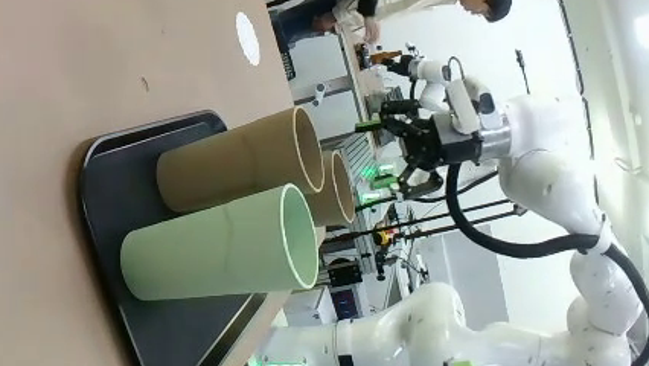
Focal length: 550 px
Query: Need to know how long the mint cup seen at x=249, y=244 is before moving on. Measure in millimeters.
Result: 166
